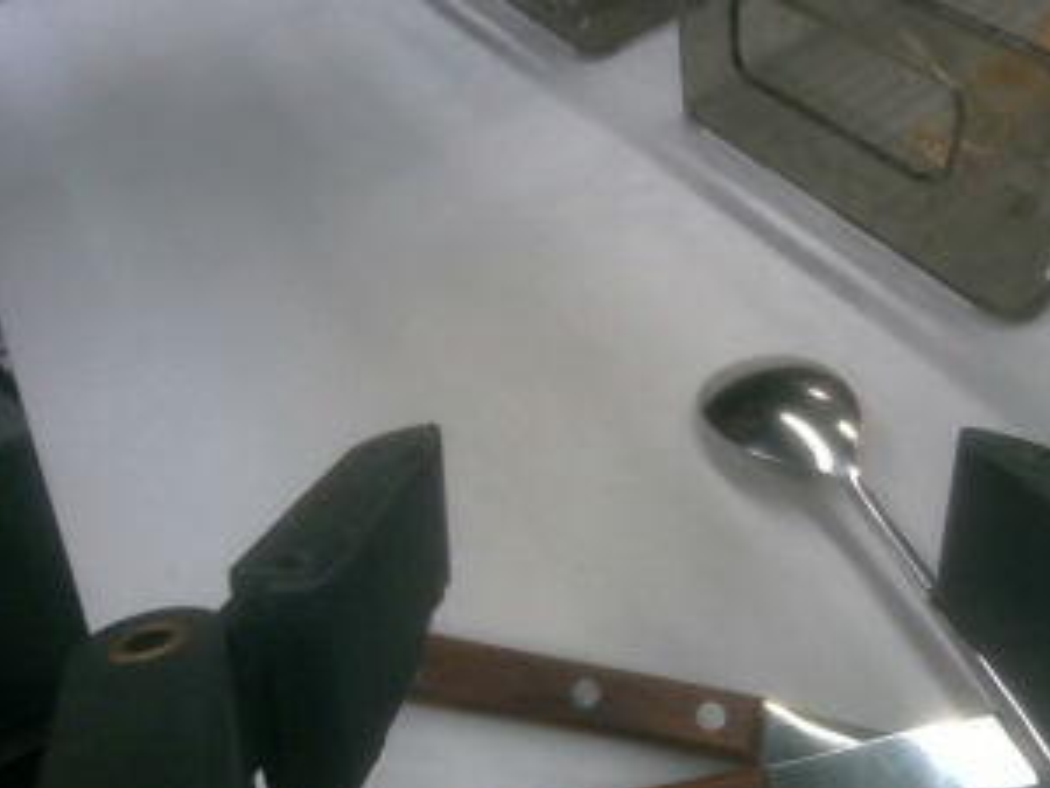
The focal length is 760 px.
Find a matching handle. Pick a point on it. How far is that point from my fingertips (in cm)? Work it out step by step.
Where the fingertips would meet: at (685, 465), depth ≈ 11.2 cm
Matching handle: at (488, 677), depth ≈ 16.5 cm
Forward = object depth - fingertip depth = 16.5 - 11.2 = 5.3 cm
Right of the fingertips ≈ -3.9 cm
Down from the fingertips ≈ 4.9 cm
Distance = √(forward² + right² + down²) = √(5.3² + (-3.9)² + 4.9²) = 8.2 cm
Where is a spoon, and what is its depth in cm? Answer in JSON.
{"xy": [778, 404], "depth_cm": 19.7}
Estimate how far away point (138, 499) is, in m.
0.214
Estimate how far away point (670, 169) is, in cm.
27.1
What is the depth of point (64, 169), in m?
0.311
